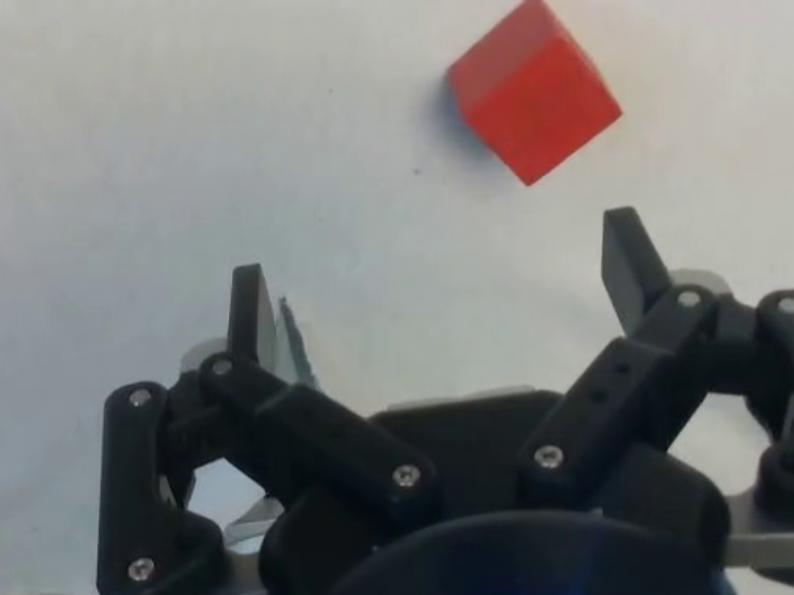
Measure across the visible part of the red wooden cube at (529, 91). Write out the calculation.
Real size ~ 6.6 cm
Edges: (485, 36), (576, 150)
Apparent size = sqrt((576 - 485)**2 + (150 - 36)**2) = 146 px
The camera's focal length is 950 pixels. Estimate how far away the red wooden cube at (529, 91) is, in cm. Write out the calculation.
Distance from the camera = focal length * real size / apparent size = 950 * 6.6 / 146 = 42.9 cm
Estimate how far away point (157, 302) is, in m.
0.519
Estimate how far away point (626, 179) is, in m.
0.479
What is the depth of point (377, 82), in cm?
44.3
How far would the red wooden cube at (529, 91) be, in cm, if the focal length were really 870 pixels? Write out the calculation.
Distance from the camera = focal length * real size / apparent size = 870 * 6.6 / 146 = 39.3 cm
